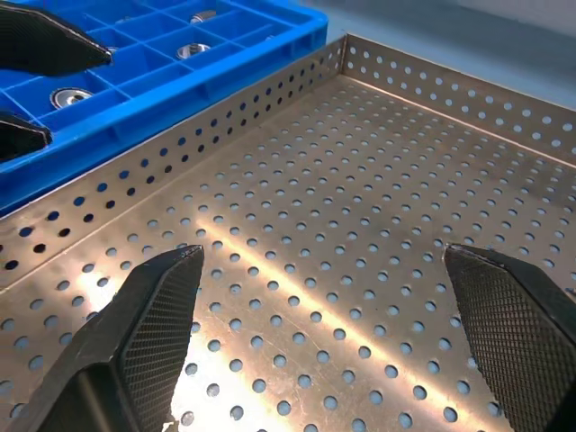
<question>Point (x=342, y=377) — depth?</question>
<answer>about 18.8 cm</answer>
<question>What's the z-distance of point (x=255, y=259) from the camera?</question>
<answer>about 24.0 cm</answer>
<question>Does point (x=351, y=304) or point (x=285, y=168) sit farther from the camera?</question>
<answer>point (x=285, y=168)</answer>
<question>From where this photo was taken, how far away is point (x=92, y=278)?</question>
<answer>about 22.6 cm</answer>
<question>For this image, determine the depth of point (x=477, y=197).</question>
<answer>about 28.8 cm</answer>
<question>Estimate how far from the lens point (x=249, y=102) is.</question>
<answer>about 31.6 cm</answer>
